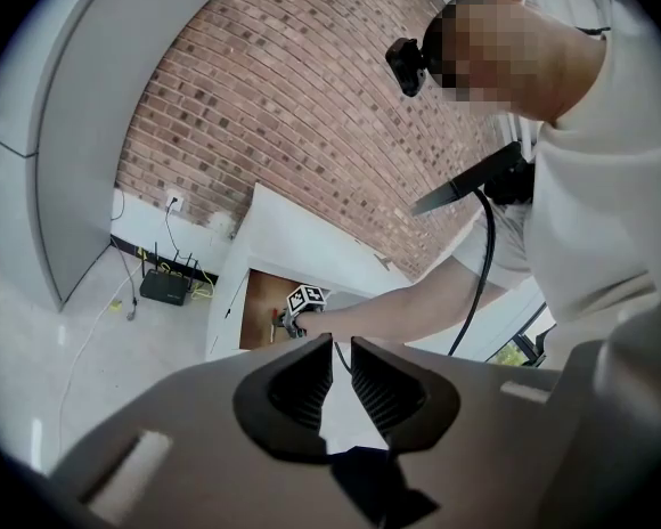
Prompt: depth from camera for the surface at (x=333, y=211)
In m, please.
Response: 1.087 m

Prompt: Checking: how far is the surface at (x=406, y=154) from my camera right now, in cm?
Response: 96.0 cm

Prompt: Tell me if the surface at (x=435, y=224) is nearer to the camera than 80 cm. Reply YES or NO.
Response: NO

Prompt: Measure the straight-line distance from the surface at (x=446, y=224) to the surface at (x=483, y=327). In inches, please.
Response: 45.6 in

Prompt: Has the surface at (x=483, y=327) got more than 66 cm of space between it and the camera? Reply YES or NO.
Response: YES

